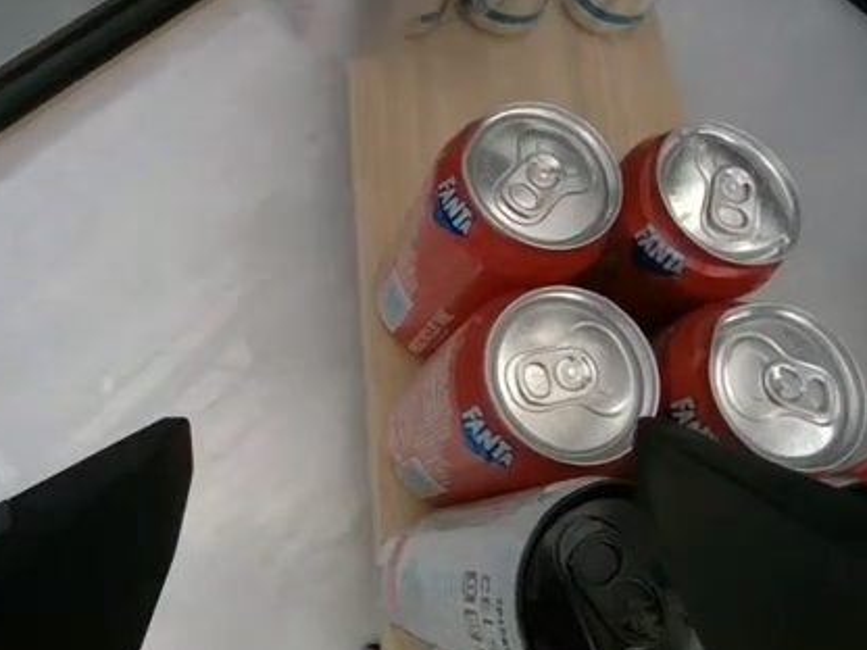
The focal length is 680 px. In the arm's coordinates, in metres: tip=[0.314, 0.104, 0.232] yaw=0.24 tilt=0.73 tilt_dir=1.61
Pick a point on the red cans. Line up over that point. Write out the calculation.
Red cans: pixel (557, 371)
Where the gripper would land: (282, 537)
Error right in the image ≈ 0.066 m
Error up in the image ≈ 0.036 m
Image right, in the arm's axes = (cos(yaw), sin(yaw)) = (cos(0.24), sin(0.24)) = (0.971, 0.238)
Image up, in the arm's axes = (-sin(yaw), cos(yaw)) = (-0.238, 0.971)
Move = error right × image right + error up × image up = 0.066 × (0.971, 0.238) + 0.036 × (-0.238, 0.971) = (0.056, 0.051) m
Goal = tip + move = (0.314, 0.104) + (0.056, 0.051) = (0.370, 0.155) m
Length of the move = √(0.056² + 0.051²) = 0.076 m
Lined up before moving (within 0.02 m)? 0.076 ≥ 0.02, so no
